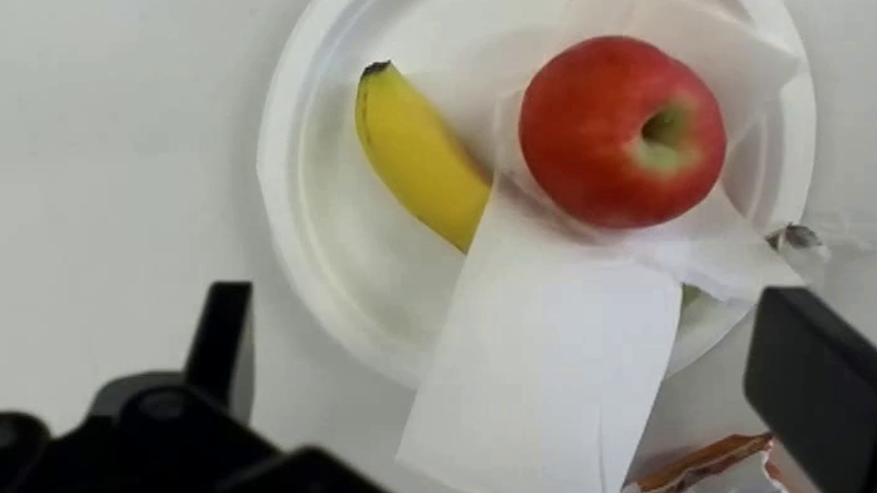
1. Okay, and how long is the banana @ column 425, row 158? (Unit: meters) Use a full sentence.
From one end to the other, the banana @ column 425, row 158 is roughly 0.074 meters.
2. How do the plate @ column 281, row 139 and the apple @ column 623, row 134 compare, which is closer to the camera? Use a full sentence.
Of the plate @ column 281, row 139 and the apple @ column 623, row 134, nearest the camera position is the apple.
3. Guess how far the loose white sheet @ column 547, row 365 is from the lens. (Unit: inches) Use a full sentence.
From the viewpoint of this photo, the loose white sheet @ column 547, row 365 is 13.5 inches away.
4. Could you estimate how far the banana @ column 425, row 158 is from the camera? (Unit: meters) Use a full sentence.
The camera sees the banana @ column 425, row 158 at a depth of 0.365 meters.
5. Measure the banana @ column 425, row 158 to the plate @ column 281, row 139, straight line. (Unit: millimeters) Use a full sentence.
The distance of the banana @ column 425, row 158 from the plate @ column 281, row 139 is about 60 millimeters.
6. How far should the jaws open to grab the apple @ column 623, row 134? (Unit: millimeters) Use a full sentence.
For the apple @ column 623, row 134, the width is 74 millimeters.
